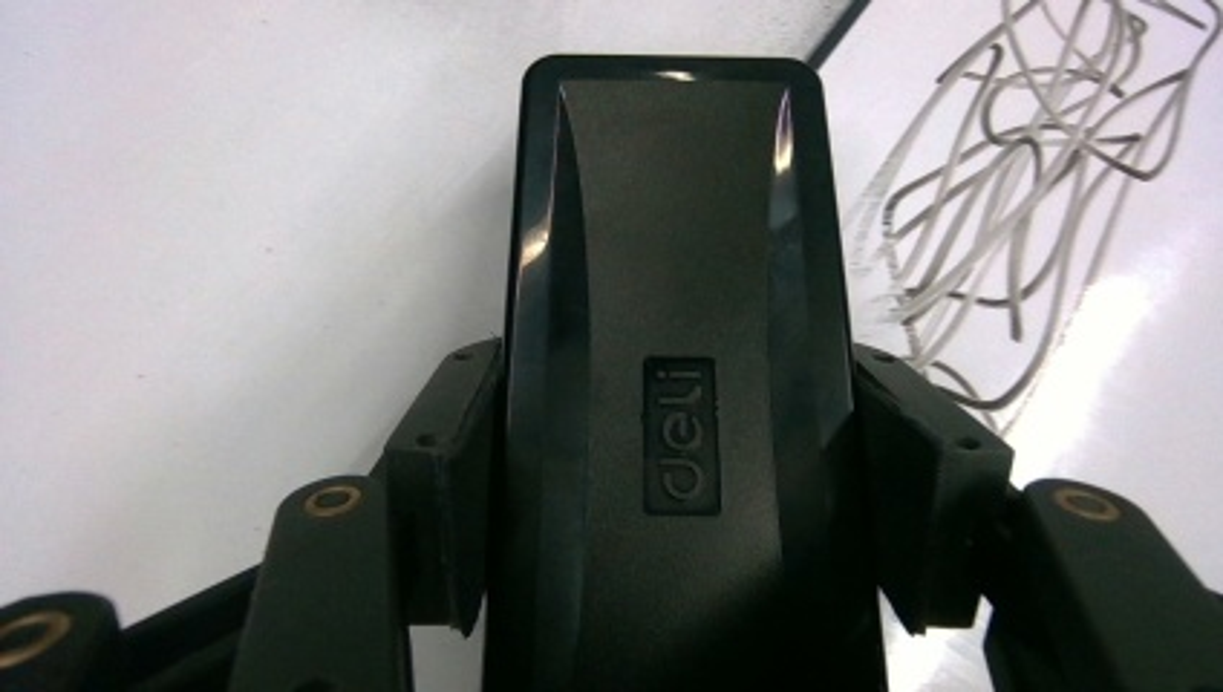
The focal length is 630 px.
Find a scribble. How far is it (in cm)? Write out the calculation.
Pixel: (982, 237)
Edges: (924, 106), (1117, 221)
Size in pixels = sqrt((1117 - 924)^2 + (221 - 106)^2) = 225 px
Physical size: about 4.4 cm
Distance from the camera = focal length * physical size / size in pixels = 630 * 4.4 / 225 = 12.3 cm
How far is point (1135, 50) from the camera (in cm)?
13.4
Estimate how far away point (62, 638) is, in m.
0.050
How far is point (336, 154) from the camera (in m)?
0.140
